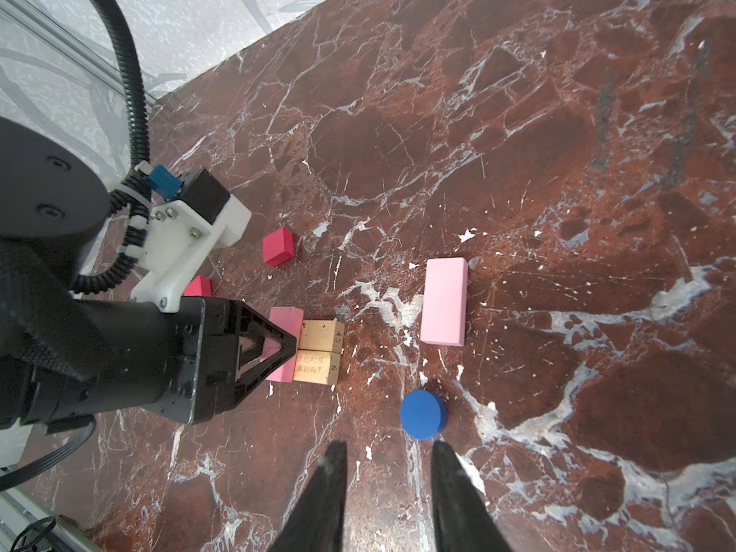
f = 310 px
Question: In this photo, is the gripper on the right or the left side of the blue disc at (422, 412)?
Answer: Left

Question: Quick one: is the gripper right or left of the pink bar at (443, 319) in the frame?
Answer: Left

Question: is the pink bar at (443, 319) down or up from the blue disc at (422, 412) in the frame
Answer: Up

